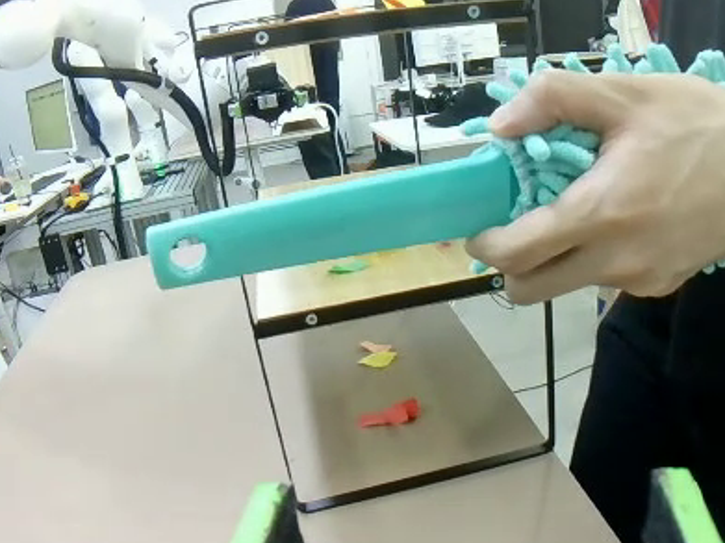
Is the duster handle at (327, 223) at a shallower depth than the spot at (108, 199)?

yes

